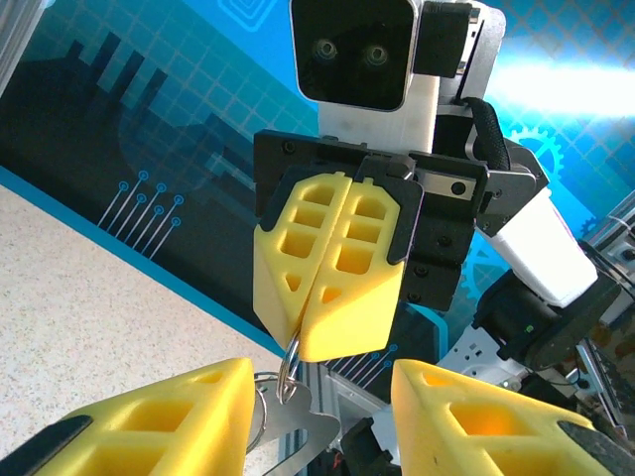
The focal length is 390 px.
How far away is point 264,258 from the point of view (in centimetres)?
12.0

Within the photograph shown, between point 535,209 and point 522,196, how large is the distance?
63mm

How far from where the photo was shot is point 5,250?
1.722 ft

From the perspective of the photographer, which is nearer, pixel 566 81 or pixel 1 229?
pixel 1 229

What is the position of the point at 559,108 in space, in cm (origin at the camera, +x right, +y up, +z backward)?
(42.4, 22.6, -67.1)

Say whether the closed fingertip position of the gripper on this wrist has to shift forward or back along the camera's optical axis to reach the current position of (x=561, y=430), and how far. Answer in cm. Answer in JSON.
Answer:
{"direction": "back", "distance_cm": 3.3}

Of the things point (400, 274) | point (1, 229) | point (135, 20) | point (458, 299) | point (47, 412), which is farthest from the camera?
point (458, 299)

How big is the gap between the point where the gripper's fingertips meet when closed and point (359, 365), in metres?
0.79

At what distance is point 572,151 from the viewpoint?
0.70 m

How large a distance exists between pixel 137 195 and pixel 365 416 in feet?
2.06

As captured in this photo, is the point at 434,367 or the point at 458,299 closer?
the point at 434,367

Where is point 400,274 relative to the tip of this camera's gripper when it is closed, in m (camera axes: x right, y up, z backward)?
(0.024, 0.023, -0.023)

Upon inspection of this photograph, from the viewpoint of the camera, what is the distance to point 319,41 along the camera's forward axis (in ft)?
0.46

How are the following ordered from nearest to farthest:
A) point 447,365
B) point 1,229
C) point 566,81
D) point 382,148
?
point 382,148, point 447,365, point 1,229, point 566,81

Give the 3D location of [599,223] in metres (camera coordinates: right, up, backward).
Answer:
(0.554, 0.027, -0.750)

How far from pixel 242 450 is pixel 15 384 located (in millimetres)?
448

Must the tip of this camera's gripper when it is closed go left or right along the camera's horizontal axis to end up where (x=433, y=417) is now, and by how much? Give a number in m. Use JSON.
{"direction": "right", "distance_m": 0.018}

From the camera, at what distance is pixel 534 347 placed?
40.4 cm

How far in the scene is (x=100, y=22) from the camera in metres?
0.60

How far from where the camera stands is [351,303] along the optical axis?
110 mm

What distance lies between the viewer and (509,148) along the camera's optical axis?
24.9 cm

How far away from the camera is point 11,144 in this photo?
66.2 centimetres

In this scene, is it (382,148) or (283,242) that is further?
(382,148)

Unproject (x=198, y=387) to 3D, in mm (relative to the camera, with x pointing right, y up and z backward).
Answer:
(-23, -29, -75)

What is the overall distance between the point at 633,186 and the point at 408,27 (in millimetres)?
832

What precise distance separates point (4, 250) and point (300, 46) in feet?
1.89

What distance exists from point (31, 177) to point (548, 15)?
92.1cm
